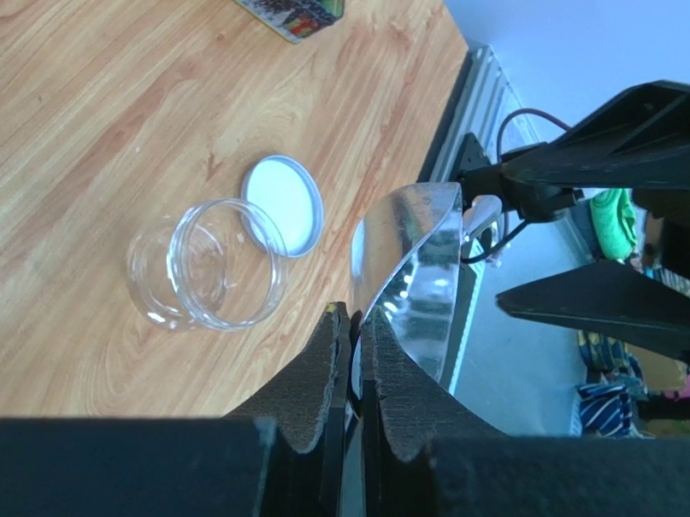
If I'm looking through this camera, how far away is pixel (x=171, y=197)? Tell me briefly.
The depth of pixel (x=171, y=197) is 15.4 inches.

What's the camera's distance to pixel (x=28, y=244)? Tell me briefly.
Pixel (x=28, y=244) has a depth from the camera of 12.3 inches.

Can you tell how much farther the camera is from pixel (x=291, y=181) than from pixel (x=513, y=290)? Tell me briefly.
Relative to the camera, pixel (x=291, y=181) is deeper than pixel (x=513, y=290) by 8.5 inches.

